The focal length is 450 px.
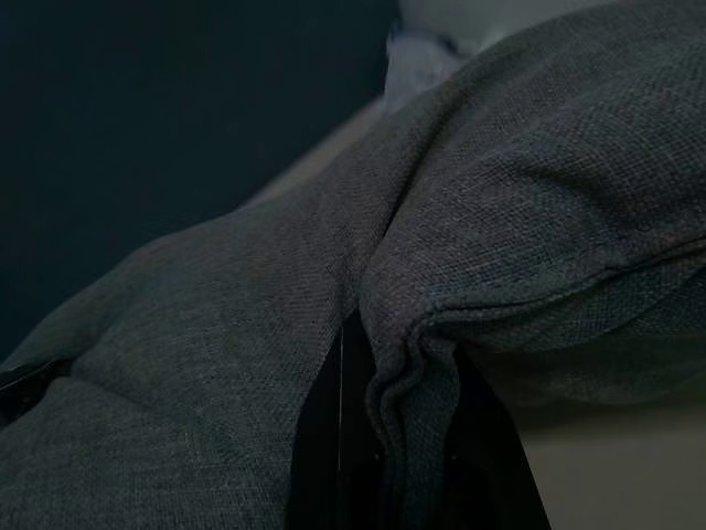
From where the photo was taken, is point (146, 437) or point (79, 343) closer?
point (146, 437)

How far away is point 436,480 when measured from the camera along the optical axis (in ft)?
0.227

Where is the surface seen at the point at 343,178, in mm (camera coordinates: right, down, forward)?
(-2, -22, 120)

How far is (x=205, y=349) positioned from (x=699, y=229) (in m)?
0.100

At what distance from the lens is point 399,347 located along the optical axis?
0.070m

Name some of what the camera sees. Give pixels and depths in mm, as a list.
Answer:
- fabric (463, 221): 75 mm

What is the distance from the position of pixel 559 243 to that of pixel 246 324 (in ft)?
0.242

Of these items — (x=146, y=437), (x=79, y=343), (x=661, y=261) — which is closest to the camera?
(x=661, y=261)

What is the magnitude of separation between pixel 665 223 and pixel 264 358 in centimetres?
8.1

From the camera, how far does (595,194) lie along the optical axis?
0.069m

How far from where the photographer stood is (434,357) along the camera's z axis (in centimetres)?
7.0

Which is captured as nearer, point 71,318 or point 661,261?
point 661,261

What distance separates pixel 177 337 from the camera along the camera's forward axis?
4.51 inches

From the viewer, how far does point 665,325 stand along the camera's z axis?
7.8 cm

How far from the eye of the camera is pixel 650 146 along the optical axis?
6.5 centimetres

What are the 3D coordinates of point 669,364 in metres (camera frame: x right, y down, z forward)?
(0.069, 0.023, 0.097)

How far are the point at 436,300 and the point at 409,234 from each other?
1.7cm

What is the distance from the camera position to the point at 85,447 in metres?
0.106
